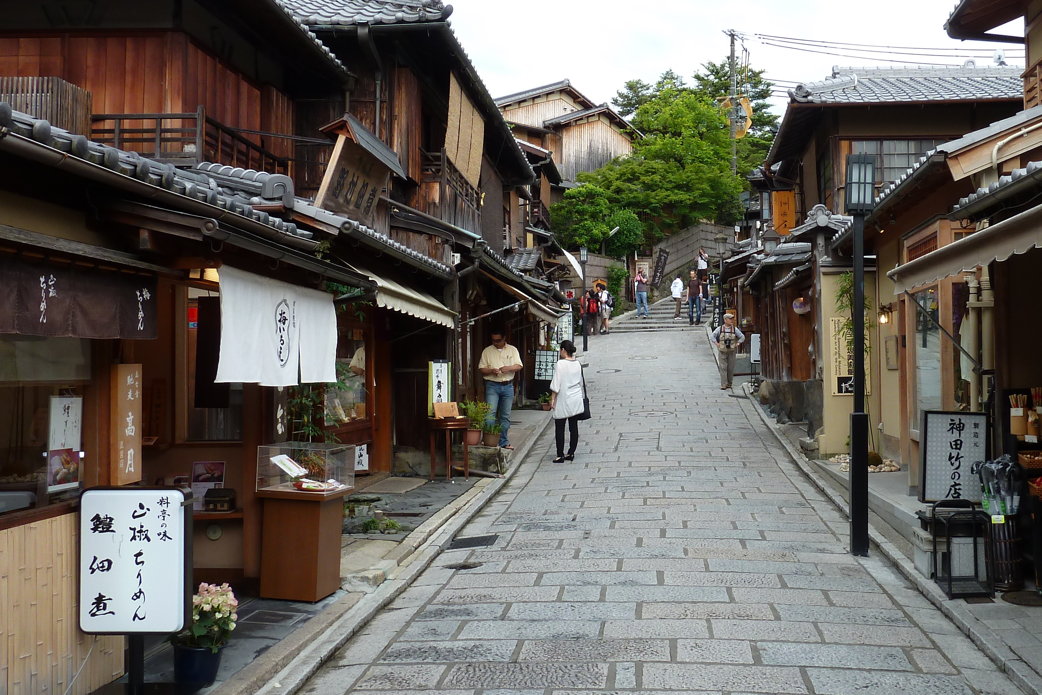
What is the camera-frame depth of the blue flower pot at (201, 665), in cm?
627.0
